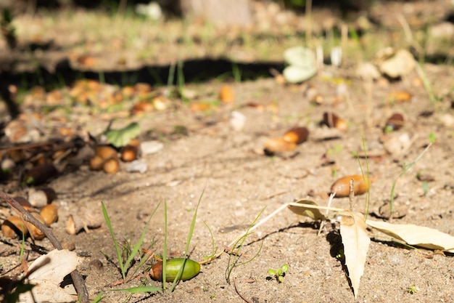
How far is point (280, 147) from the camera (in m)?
0.847
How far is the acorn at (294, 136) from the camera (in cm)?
86.2
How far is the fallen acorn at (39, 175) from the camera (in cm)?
80.5
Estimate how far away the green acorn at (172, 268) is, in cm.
67.8
